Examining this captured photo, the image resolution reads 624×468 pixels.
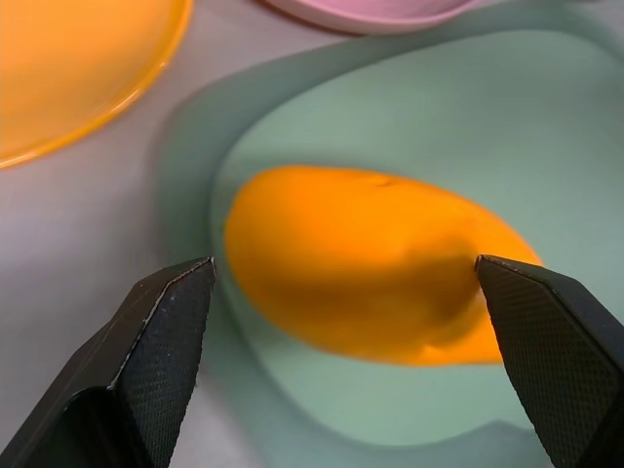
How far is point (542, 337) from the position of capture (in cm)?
7.4

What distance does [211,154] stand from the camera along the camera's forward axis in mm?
164

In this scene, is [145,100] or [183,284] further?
[145,100]

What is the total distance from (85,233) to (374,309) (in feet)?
0.379

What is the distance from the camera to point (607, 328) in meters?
0.064

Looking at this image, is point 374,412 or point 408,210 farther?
point 374,412

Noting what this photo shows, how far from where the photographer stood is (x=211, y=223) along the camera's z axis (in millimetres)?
156

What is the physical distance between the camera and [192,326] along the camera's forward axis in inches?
3.32

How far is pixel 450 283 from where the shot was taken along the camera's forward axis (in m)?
0.098

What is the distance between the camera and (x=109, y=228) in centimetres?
14.9

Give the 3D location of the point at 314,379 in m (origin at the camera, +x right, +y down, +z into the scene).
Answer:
(0.001, 0.055, 0.147)

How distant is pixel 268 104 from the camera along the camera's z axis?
0.179 m

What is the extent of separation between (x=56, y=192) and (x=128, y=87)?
5.1 centimetres

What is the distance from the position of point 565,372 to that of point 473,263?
0.120 ft

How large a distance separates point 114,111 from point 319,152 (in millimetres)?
87

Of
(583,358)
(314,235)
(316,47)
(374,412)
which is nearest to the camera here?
(583,358)

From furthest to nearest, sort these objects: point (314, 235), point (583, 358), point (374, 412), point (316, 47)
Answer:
point (316, 47) > point (374, 412) > point (314, 235) > point (583, 358)

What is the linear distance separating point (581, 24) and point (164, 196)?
12.00 inches

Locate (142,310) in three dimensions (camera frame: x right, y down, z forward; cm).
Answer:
(-3.0, 1.3, 6.8)

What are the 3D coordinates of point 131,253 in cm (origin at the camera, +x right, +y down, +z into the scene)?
(-6.9, 0.7, 14.7)

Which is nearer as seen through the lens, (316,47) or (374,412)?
(374,412)

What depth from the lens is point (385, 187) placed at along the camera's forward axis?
0.106 m

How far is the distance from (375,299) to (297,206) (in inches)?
1.22
